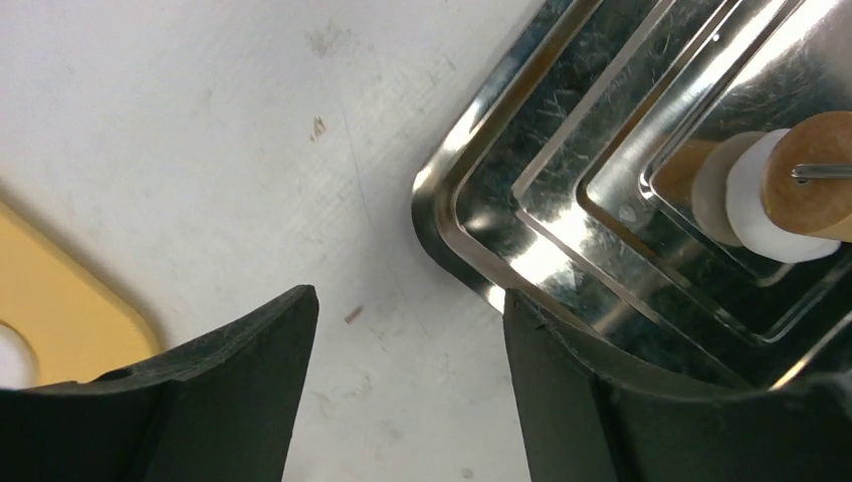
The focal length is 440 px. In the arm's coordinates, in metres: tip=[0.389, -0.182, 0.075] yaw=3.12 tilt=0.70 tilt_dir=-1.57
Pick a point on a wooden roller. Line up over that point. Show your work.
Wooden roller: pixel (806, 206)
Going straight down, the gripper lands at: (416, 255)
Gap right in the image ≈ 0.127 m
Gap up in the image ≈ 0.032 m
Image right, in the arm's axes = (cos(yaw), sin(yaw)) = (cos(3.12), sin(3.12)) = (-1.000, 0.022)
Image up, in the arm's axes = (-sin(yaw), cos(yaw)) = (-0.022, -1.000)
Move = gap right × image right + gap up × image up = 0.127 × (-1.000, 0.022) + 0.032 × (-0.022, -1.000) = (-0.128, -0.029) m
Goal = tip + move = (0.389, -0.182) + (-0.128, -0.029) = (0.261, -0.211) m
Distance to move = √((-0.128)² + (-0.029)²) = 0.131 m
Lined up to begin with (within 0.02 m)? 0.131 ≥ 0.02, so no
